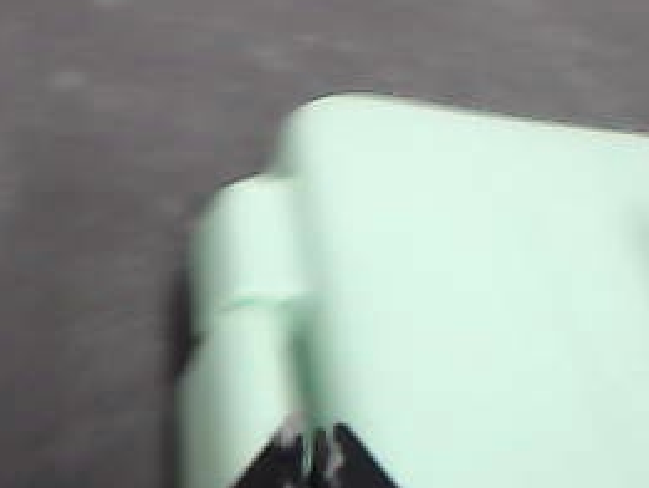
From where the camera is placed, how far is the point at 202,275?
328 millimetres

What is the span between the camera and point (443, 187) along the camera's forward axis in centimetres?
34.4

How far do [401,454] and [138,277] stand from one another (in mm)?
164

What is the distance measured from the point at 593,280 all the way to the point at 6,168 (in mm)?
221

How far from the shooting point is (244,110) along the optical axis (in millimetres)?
492

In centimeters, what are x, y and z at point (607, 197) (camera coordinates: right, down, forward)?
(9.1, -1.5, 36.5)

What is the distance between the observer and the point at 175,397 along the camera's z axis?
0.368 m

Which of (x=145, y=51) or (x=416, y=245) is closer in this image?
(x=416, y=245)

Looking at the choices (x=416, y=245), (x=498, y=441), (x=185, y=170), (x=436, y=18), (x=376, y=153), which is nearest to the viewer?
(x=498, y=441)

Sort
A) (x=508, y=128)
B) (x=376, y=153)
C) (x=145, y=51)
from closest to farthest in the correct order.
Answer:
(x=376, y=153), (x=508, y=128), (x=145, y=51)

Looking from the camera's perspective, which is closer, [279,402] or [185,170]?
[279,402]

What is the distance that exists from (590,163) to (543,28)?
27.0cm

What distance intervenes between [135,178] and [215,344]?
0.503ft

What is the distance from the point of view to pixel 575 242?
0.341 metres

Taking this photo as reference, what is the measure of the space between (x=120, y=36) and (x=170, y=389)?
202 millimetres

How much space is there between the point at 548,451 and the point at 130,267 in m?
0.182

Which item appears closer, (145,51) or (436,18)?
(145,51)

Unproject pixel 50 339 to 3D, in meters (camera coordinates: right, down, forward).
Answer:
(-0.089, 0.031, 0.370)

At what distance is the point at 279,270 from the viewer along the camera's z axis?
311 mm

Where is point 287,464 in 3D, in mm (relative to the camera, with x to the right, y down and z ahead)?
(-4, 21, 110)

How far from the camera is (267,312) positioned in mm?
304

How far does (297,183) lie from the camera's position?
0.337m

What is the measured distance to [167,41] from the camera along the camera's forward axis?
20.27 inches
